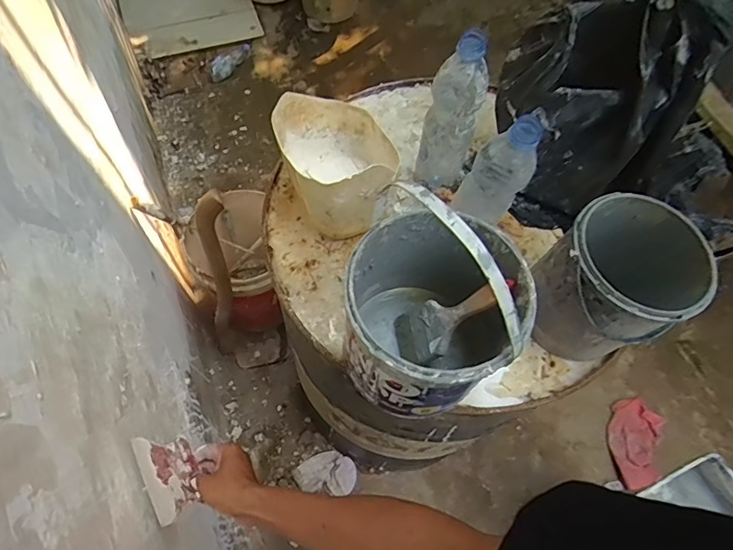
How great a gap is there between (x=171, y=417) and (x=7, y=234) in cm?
52.0

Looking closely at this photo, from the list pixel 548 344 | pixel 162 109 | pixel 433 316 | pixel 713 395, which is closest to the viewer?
pixel 433 316

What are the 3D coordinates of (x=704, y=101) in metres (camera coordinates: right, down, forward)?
(0.853, -0.438, 1.270)

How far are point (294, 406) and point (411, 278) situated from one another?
986 mm

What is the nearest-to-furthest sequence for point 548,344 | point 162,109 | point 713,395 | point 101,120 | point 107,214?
1. point 548,344
2. point 107,214
3. point 101,120
4. point 713,395
5. point 162,109

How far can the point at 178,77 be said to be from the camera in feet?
7.109

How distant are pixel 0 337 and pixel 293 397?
112.9 centimetres

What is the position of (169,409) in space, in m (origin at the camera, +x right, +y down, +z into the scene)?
(-0.392, 0.267, 0.929)

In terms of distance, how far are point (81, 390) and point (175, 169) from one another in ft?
4.909

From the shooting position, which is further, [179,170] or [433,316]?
[179,170]

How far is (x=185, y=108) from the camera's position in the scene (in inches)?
82.83

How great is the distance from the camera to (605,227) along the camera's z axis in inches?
23.60

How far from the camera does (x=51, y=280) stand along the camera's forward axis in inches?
23.75

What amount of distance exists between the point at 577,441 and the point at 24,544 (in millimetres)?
1494

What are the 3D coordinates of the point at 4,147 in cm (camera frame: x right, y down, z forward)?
(-46.4, -16.4, 58.8)

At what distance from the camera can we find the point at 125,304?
85.9 cm

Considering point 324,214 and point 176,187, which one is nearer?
point 324,214

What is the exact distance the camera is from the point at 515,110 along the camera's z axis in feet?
2.149

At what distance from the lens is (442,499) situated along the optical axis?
143.0cm

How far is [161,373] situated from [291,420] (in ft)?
2.024

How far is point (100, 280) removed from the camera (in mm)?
777

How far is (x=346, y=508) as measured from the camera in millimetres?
466

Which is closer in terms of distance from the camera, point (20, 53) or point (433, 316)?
point (433, 316)
